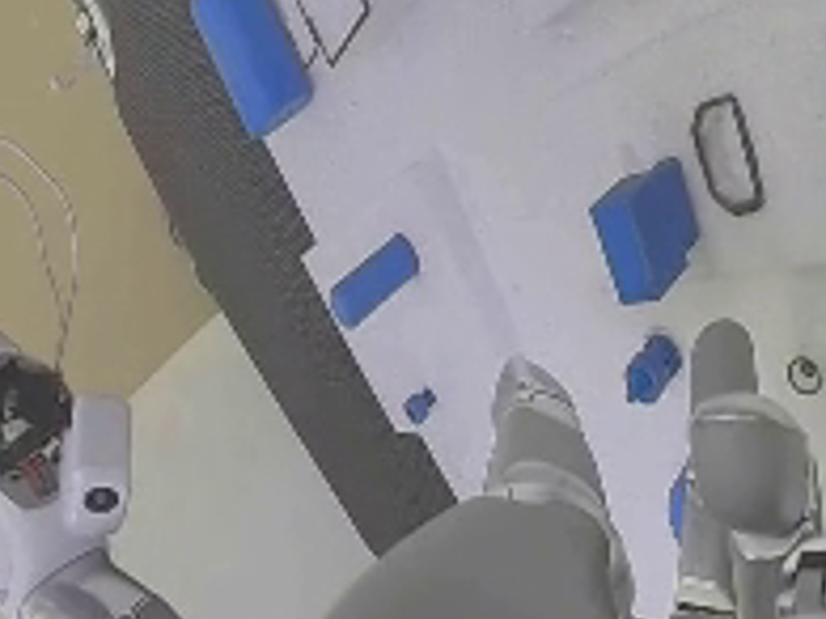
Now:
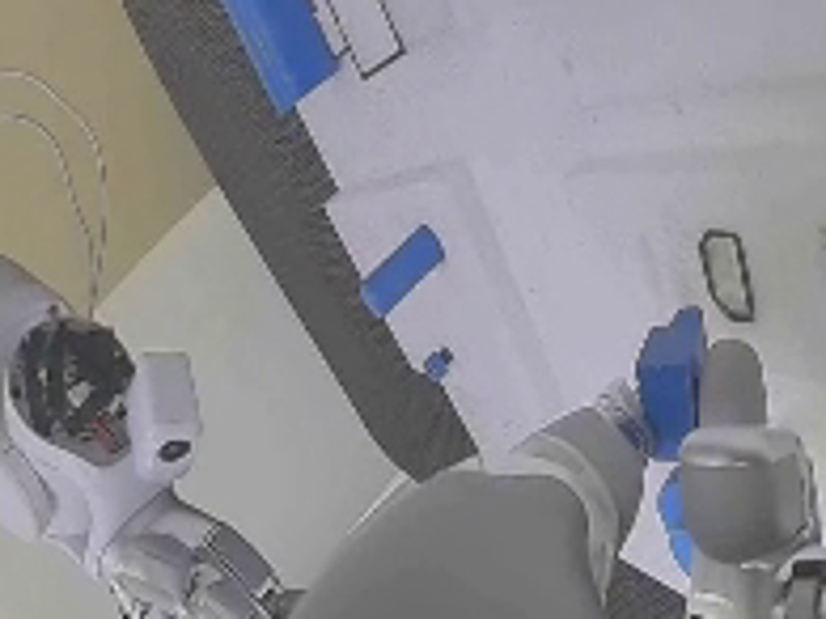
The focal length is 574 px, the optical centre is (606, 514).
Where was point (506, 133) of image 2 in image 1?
[476, 90]
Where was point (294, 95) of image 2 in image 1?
[266, 119]
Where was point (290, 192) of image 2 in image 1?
[269, 265]
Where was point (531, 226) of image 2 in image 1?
[508, 197]
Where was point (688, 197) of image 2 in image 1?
[674, 70]
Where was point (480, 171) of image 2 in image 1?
[452, 150]
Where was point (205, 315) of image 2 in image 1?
[200, 443]
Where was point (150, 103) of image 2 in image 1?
[145, 231]
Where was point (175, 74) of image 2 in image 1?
[161, 164]
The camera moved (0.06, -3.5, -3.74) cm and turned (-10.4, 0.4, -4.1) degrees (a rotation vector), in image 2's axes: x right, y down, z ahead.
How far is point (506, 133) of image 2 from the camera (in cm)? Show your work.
In image 1: (476, 90)
Lens distortion: too large to triangulate
Depth ≈ 17.6 cm
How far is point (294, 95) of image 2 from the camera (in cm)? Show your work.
In image 1: (266, 119)
Lens distortion: too large to triangulate
Depth ≈ 20.2 cm
